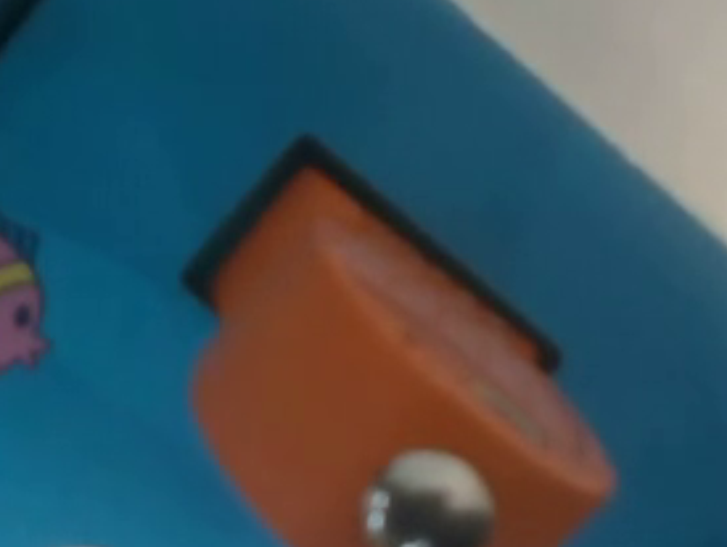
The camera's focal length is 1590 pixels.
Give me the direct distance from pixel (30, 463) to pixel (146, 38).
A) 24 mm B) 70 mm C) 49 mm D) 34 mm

D

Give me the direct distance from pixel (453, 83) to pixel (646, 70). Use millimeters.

15 mm

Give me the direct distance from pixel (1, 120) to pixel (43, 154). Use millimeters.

4 mm

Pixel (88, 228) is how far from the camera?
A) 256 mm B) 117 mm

B

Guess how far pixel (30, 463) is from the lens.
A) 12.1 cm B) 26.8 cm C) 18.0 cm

A

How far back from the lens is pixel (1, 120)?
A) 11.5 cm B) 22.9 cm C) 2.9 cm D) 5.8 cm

A

